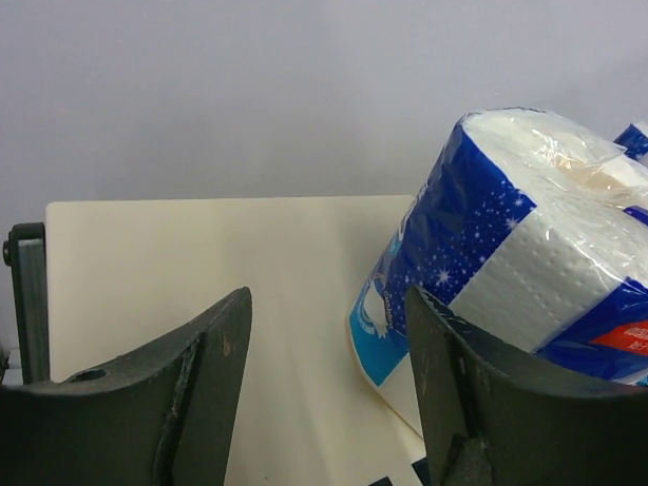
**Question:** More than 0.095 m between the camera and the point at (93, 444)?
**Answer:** No

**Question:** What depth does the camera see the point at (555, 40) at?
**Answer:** Around 44.4 cm

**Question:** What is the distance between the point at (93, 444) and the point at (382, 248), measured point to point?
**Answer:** Around 21.0 cm

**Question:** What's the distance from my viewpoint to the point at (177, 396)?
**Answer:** Around 7.9 cm

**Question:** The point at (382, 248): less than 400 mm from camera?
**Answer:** Yes

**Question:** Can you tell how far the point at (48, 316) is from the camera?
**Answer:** Around 17.5 cm

